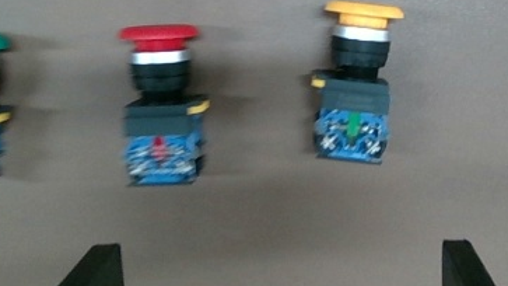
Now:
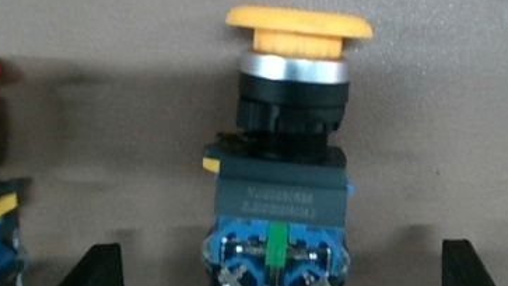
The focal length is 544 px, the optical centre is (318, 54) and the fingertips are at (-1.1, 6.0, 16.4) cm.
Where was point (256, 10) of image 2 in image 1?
[342, 3]
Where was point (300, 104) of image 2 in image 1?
[364, 52]
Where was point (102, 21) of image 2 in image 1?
[250, 7]
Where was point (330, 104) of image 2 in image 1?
[380, 52]
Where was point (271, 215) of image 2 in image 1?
[351, 108]
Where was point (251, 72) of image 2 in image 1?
[338, 35]
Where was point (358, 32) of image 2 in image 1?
[396, 15]
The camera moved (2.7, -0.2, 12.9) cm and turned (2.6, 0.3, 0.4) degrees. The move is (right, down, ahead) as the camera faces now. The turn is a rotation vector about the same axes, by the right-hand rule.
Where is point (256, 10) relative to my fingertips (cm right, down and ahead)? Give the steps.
In image 1: (342, 3)
Lens distortion: small
Corrected for the turn = (342, 3) rotated by (-2.6, -0.3, -0.4) degrees = (339, 28)
Disparity in x = 339 - 256 = 83 px
Pixels from centre = 339 - 318 = 21 px
Depth = (focal length × move right - pixels from centre × move ahead) / disparity = (544 × 2.7 - 21 × 12.9) / 83 = (1468.8 - 270.9) / 83 = 1197.9 / 83 = 14.4 cm
Right of the camera = (x - centre x) × depth / focal length = (256 - 318) × 14.4 / 544 = -1.6 cm
Down from the camera = (y - centre y) × depth / focal length = (10 - 54) × 14.4 / 544 = -1.2 cm
From the fingertips = (right, down, depth) - fingertips = (-1.6, -1.2, 14.4) - (-1.1, 6.0, 16.4) = (-0.5, -7.2, -2.0) cm
Between the fingers? no
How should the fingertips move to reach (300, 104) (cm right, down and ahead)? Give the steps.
In image 1: (364, 52)
Lens distortion: small
Corrected for the turn = (364, 52) rotated by (-2.6, -0.3, -0.4) degrees = (361, 76)
Disparity in x = 361 - 300 = 61 px
Pixels from centre = 361 - 318 = 43 px
Depth = (focal length × move right - pixels from centre × move ahead) / disparity = (544 × 2.7 - 43 × 12.9) / 61 = (1468.8 - 554.7) / 61 = 914.1 / 61 = 15.0 cm
Right of the camera = (x - centre x) × depth / focal length = (300 - 318) × 15.0 / 544 = -0.5 cm
Down from the camera = (y - centre y) × depth / focal length = (104 - 54) × 15.0 / 544 = 1.4 cm
From the fingertips = (right, down, depth) - fingertips = (-0.5, 1.4, 15.0) - (-1.1, 6.0, 16.4) = (0.6, -4.6, -1.4) cm
Between the fingers? no
